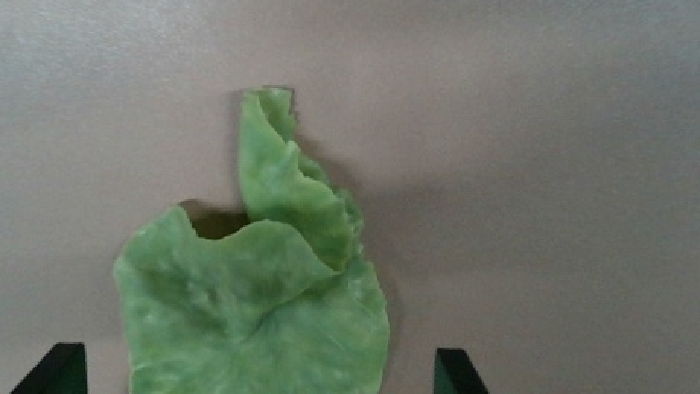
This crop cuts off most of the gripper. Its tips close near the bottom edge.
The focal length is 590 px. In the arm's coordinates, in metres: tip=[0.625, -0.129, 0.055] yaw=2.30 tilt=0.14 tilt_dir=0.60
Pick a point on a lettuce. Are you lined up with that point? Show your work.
Lettuce: at (256, 347)
Going straight down, the gripper lands at: (271, 300)
Error right in the image ≈ -0.008 m
Error up in the image ≈ -0.027 m
Image right, in the arm's axes = (cos(yaw), sin(yaw)) = (cos(2.30), sin(2.30)) = (-0.666, 0.746)
Image up, in the arm's axes = (-sin(yaw), cos(yaw)) = (-0.746, -0.666)
Move = error right · image right + error up · image up = -0.008 · (-0.666, 0.746) + (-0.027) · (-0.746, -0.666) = (0.025, 0.012) m
New position = tip + move = (0.625, -0.129) + (0.025, 0.012) = (0.650, -0.117) m
Distance to move = √(0.025² + 0.012²) = 0.028 m
Lined up (within 0.02 m)? 0.028 ≥ 0.02, so no
